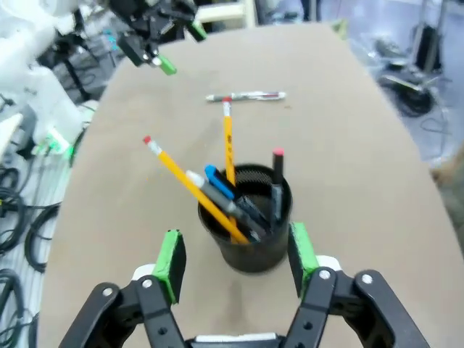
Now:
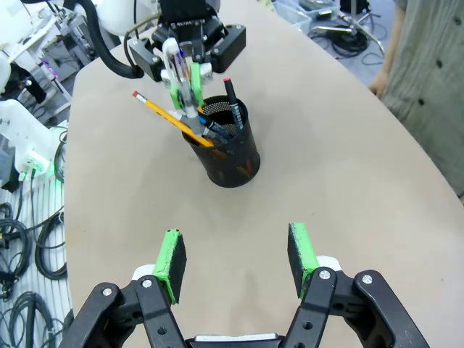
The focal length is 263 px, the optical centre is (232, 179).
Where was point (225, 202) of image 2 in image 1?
[230, 290]
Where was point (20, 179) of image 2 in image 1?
[33, 152]
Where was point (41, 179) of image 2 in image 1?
[56, 159]
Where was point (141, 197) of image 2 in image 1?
[138, 242]
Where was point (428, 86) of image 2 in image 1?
out of view
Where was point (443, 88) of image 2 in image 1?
out of view
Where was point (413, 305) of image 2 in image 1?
out of view
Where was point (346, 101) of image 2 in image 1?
[411, 200]
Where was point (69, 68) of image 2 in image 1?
hidden
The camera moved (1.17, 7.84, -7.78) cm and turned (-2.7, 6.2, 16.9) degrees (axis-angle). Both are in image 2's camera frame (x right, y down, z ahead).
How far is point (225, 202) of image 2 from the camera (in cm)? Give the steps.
Match in image 1: (230, 290)
Lens distortion: too large to triangulate
Depth ≈ 35.7 cm
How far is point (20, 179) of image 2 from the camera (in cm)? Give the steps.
Match in image 1: (33, 152)
Lens distortion: too large to triangulate
Depth ≈ 63.7 cm
